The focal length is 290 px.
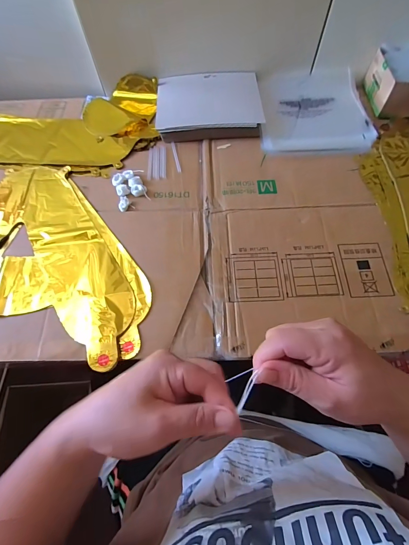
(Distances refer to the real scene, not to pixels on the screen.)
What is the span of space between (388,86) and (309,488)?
2.266 feet

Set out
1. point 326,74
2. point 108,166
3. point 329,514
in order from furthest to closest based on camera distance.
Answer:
point 326,74 → point 108,166 → point 329,514

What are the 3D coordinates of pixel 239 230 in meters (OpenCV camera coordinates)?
(0.058, -0.069, 0.480)

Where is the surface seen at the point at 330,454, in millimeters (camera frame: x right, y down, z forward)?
(153, 221, 351)

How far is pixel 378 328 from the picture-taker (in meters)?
0.41

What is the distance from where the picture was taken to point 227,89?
2.029 feet

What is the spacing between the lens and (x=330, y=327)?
0.21m

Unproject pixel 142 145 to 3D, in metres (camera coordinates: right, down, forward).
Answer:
(-0.123, -0.252, 0.575)

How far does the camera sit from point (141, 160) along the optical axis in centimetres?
55.8

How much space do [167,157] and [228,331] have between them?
35.9cm

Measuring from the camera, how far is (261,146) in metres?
0.56

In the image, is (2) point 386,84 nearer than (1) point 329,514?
No

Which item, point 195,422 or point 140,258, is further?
point 140,258

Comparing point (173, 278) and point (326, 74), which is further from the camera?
point (326, 74)

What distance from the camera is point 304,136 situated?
0.57m

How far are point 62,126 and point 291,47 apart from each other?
516mm

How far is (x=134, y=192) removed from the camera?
0.51 metres

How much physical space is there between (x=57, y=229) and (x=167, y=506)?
43.0 centimetres

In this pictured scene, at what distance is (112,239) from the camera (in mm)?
476

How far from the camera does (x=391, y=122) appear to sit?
0.60 m

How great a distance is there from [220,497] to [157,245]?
1.115 feet

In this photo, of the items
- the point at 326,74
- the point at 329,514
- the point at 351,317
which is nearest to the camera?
the point at 329,514

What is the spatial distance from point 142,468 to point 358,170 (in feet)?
2.14
